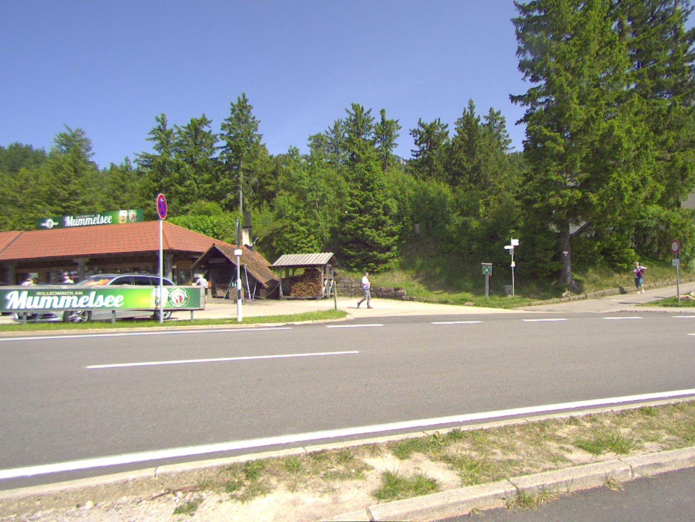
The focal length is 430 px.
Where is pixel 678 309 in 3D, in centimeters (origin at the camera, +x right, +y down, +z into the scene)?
(1216, 173, 1505)

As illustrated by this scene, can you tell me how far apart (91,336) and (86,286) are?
2.41m

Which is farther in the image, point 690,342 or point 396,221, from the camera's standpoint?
point 396,221

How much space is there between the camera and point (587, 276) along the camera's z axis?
79.1ft

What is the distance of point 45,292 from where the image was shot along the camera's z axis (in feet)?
33.9

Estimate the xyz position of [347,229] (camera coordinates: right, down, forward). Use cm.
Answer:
(2, -210, 3007)

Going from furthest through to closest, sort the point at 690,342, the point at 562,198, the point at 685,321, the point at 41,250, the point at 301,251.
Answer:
the point at 41,250 → the point at 301,251 → the point at 562,198 → the point at 685,321 → the point at 690,342

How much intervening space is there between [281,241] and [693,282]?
26718 mm

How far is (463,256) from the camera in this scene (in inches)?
1109

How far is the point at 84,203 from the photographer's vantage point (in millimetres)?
61287

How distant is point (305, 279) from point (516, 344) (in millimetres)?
20643

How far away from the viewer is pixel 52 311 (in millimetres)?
11022

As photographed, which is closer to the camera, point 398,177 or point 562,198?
point 562,198

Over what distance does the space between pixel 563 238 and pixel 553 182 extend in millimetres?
3401

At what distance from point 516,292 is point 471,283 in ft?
10.0

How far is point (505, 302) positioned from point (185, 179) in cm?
5302

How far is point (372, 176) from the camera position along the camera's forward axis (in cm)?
3052

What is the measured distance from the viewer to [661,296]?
19828 millimetres

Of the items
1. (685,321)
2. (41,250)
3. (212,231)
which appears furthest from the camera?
(212,231)

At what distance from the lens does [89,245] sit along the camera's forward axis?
30209 millimetres

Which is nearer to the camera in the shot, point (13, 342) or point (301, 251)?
point (13, 342)

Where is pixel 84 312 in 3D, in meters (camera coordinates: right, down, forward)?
(-6.98, 1.31, 11.75)

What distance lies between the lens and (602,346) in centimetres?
753
